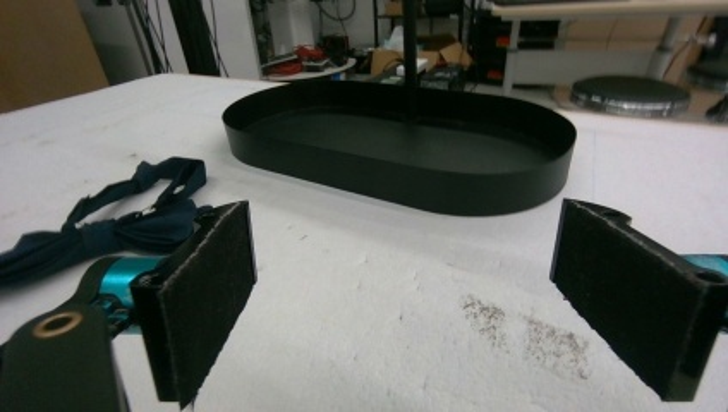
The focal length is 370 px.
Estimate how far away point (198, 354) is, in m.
0.073
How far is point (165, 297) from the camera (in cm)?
6.3
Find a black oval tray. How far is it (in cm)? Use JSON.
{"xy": [469, 158], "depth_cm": 29.2}
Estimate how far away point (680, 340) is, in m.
0.065
